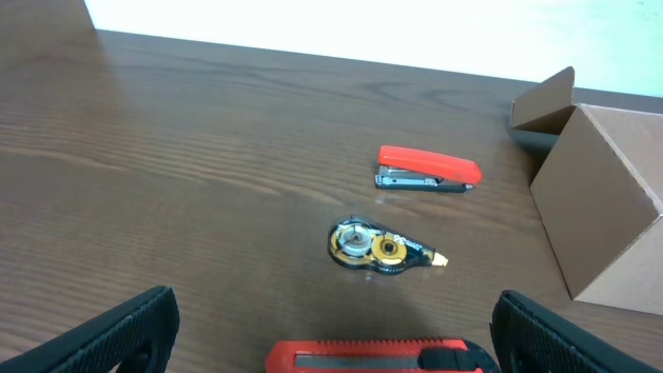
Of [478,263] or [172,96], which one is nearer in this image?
[478,263]

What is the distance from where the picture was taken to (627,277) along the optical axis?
0.24 metres

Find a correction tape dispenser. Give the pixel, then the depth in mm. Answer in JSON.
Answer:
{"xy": [378, 247], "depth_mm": 275}

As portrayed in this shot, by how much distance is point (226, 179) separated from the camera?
0.35 m

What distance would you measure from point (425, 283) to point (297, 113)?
27.5 cm

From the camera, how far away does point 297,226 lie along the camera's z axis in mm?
306

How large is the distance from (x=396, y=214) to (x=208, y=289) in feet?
0.57

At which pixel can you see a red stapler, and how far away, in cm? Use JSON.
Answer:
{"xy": [428, 170], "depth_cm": 33.2}

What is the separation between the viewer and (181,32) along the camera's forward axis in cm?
60.6

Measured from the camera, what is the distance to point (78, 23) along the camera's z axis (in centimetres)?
59.9

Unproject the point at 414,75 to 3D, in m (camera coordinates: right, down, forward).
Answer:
(0.135, -0.180, 0.553)

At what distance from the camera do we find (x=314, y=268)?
274 millimetres

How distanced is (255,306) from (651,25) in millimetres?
649

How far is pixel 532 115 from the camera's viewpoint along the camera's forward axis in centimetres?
37.2

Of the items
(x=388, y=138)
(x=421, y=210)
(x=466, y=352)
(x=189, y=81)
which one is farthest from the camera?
(x=189, y=81)

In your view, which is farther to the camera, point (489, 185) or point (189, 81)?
point (189, 81)

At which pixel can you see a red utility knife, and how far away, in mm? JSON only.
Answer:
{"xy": [378, 358], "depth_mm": 214}

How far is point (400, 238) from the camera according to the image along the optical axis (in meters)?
0.28

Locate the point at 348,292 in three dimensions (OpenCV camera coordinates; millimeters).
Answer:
(13, 80, 259)

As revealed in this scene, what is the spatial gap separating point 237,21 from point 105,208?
0.40 m
